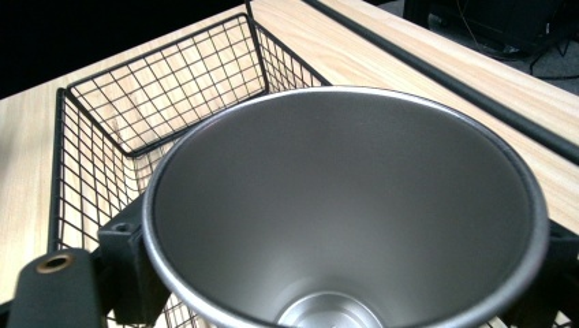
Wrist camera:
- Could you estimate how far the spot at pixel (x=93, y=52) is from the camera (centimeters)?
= 76.2
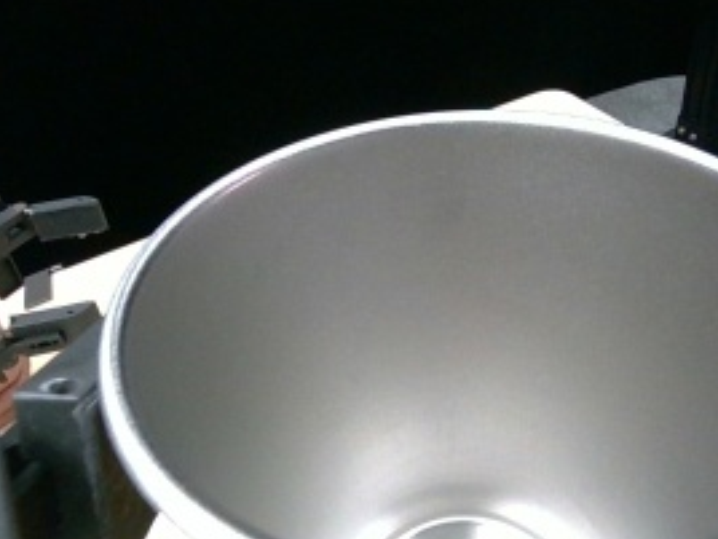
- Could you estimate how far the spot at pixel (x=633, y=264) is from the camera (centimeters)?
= 9.1
